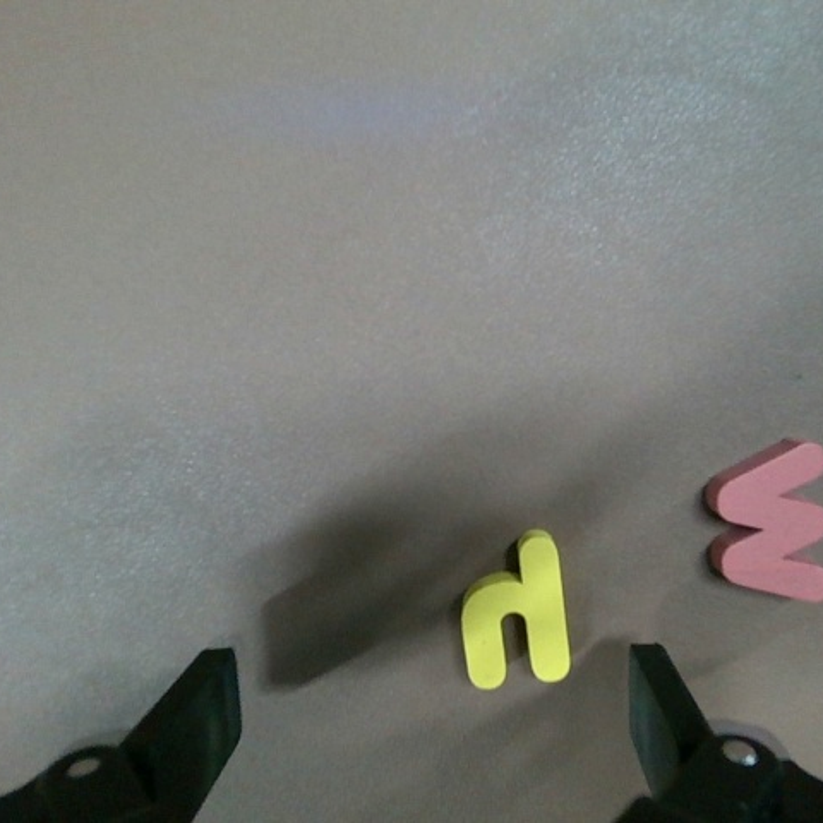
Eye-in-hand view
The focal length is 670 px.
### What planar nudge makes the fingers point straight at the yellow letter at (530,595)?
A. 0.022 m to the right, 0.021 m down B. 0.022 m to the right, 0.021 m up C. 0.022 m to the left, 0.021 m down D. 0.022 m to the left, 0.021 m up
B

